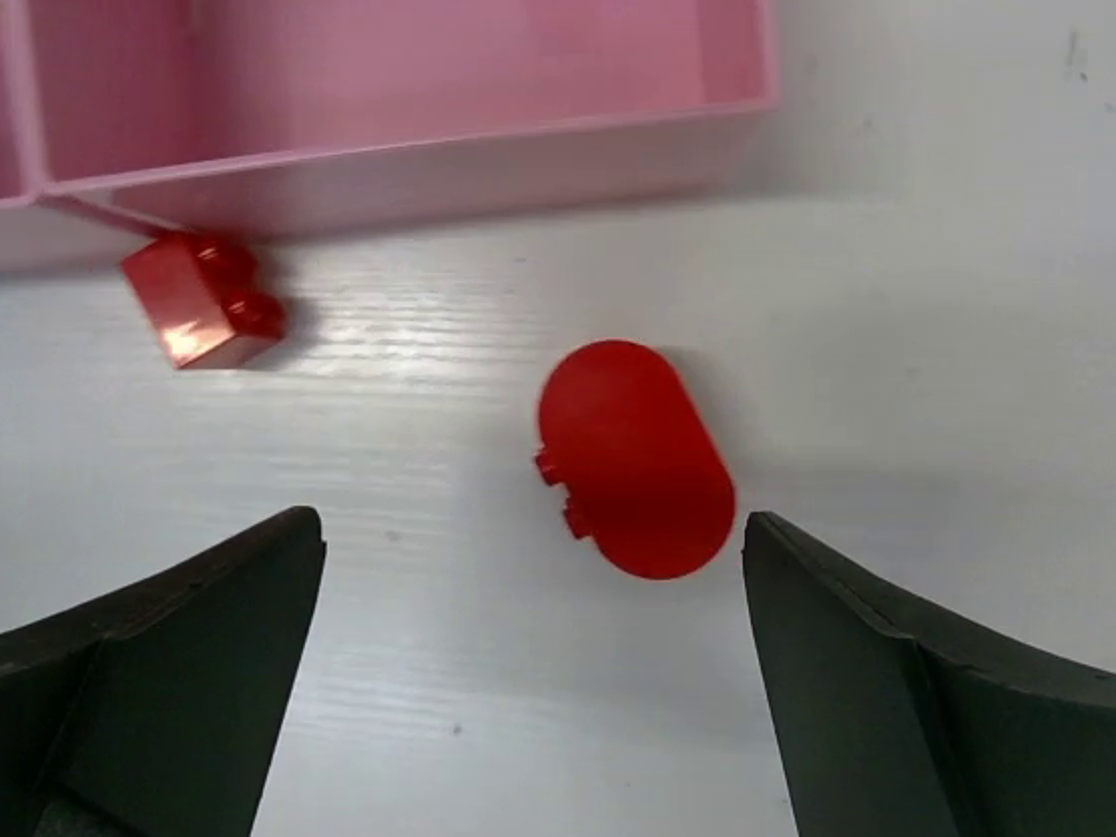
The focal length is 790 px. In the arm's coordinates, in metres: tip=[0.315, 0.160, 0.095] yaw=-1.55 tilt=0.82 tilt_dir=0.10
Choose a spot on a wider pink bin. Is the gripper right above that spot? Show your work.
Wider pink bin: at (245, 93)
Going straight down, the gripper lands at: (555, 492)
Offset right in the image ≈ -0.090 m
Offset up in the image ≈ 0.110 m
Image right, in the arm's axes = (cos(yaw), sin(yaw)) = (cos(-1.55), sin(-1.55)) = (0.021, -1.000)
Image up, in the arm's axes = (-sin(yaw), cos(yaw)) = (1.000, 0.021)
Move = offset right × image right + offset up × image up = -0.090 × (0.021, -1.000) + 0.110 × (1.000, 0.021) = (0.108, 0.092) m
Target = tip + move = (0.315, 0.160) + (0.108, 0.092) = (0.423, 0.252) m
Distance to move = √(0.108² + 0.092²) = 0.142 m
Lined up (within 0.02 m)? 0.142 ≥ 0.02, so no
